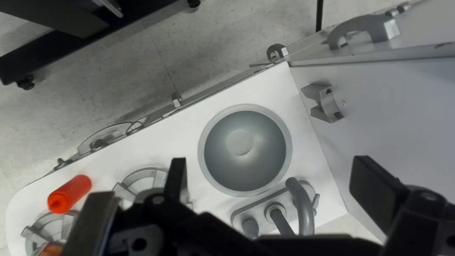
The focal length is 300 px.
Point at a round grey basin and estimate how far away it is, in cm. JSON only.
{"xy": [241, 174], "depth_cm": 55.5}
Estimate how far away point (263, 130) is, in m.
0.53
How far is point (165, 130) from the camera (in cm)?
52.7
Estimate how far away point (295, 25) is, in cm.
92.8
